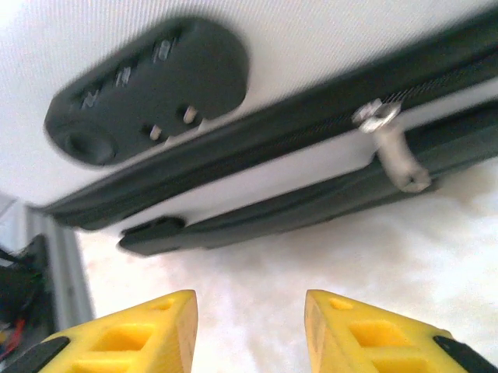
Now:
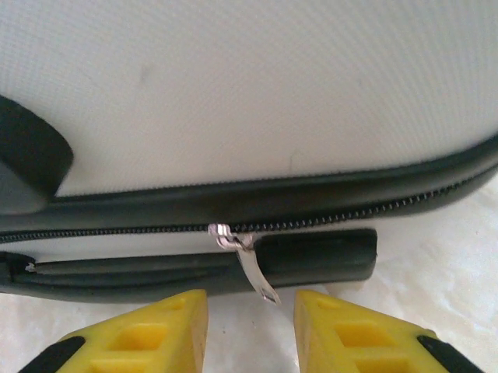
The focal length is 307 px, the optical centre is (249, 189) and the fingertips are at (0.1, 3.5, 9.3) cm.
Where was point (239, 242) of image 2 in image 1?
[384, 118]
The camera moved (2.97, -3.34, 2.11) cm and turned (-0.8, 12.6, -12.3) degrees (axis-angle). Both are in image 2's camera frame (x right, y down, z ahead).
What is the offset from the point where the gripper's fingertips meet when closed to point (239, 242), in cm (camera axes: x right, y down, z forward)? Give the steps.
In image 1: (384, 118)
Lens distortion: small
Without the rotation = (384, 118) rotated by (0.8, -12.6, 12.3) degrees = (321, 140)
Disparity in y = 140 − 242 = -102 px
Pixels from centre = 140 − 189 = -49 px
Depth = (focal length × move down − pixels from centre × move ahead) ÷ disparity = (307 × (-3.34) − (-49) × 2.11) ÷ (-102) = (-1025.38 − (-103.39)) ÷ (-102) = -921.99 ÷ (-102) = 9.0 cm
Right of the camera = (x − centre x) × depth ÷ focal length = (239 − 249) × 9.0 ÷ 307 = -0.3 cm
Down from the camera = (y − centre y) × depth ÷ focal length = (242 − 189) × 9.0 ÷ 307 = 1.6 cm
Offset = (right, down, depth) − fingertips = (-0.3, 1.6, 9.0) − (0.1, 3.5, 9.3) = (-0.4, -1.9, -0.3) cm
Between the fingers? no
